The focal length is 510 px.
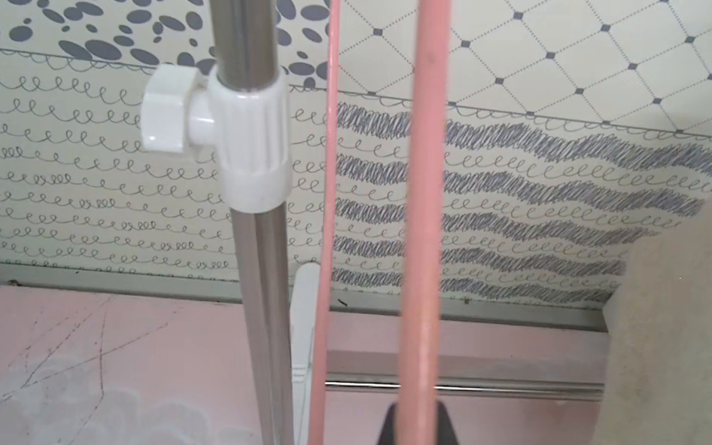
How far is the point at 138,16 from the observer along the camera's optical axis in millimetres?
385

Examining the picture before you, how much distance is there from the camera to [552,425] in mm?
529

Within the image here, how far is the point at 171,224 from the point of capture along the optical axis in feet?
1.847

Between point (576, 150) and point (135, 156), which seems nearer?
point (576, 150)

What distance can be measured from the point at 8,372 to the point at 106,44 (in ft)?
1.049

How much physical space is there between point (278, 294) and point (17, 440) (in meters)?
0.388

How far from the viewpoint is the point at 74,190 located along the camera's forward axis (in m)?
0.536

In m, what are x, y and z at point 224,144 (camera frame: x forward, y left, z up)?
(0.176, 0.043, 0.026)

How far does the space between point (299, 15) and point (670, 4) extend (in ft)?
0.898

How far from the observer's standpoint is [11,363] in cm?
55.1

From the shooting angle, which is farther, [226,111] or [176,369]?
[176,369]

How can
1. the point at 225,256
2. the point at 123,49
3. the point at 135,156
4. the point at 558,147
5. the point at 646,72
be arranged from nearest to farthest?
the point at 646,72 → the point at 123,49 → the point at 558,147 → the point at 135,156 → the point at 225,256

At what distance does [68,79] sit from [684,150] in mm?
536

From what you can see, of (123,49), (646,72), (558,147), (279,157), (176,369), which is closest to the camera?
(279,157)

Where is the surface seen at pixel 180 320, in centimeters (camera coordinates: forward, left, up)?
(58.4, 18.1, -9.1)

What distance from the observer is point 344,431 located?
521 millimetres

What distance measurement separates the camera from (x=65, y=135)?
48.2cm

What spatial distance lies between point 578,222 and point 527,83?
0.602 ft

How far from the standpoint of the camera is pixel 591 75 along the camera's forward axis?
379 millimetres

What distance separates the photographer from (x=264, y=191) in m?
0.192

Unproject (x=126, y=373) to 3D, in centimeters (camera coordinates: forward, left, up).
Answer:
(54.9, 21.7, -13.0)

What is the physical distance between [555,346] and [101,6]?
54.1cm
